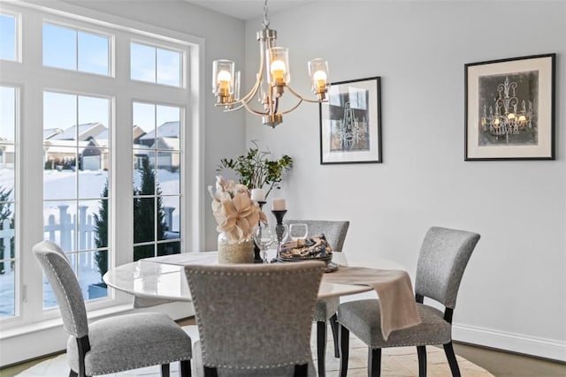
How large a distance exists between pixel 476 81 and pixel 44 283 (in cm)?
335

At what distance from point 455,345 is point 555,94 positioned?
1.85 meters

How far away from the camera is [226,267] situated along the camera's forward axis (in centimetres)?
166

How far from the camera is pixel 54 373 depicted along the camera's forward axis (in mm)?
3088

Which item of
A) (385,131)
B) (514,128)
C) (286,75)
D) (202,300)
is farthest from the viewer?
(385,131)

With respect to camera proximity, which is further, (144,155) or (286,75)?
(144,155)

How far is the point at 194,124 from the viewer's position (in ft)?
14.7

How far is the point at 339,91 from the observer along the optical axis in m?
4.27

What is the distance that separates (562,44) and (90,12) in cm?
324

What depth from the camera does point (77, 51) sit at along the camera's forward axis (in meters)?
3.71

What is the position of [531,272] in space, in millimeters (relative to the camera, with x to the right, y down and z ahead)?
(1665, 562, 3340)

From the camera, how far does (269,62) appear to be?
240cm

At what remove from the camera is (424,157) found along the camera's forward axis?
380 centimetres

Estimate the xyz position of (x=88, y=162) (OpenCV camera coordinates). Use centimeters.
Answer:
(-147, -19, 378)

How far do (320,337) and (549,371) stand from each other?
57.3 inches

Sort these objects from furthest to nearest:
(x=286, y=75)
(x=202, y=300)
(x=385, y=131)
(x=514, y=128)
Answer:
(x=385, y=131) → (x=514, y=128) → (x=286, y=75) → (x=202, y=300)

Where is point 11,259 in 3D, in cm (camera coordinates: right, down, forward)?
(-183, 48, 335)

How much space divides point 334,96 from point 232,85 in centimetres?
193

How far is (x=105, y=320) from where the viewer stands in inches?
94.6

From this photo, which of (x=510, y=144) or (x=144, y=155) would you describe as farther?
(x=144, y=155)

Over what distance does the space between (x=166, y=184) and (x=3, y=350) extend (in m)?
1.76

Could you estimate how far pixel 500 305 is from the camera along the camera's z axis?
11.4 feet

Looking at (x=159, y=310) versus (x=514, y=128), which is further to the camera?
(x=159, y=310)
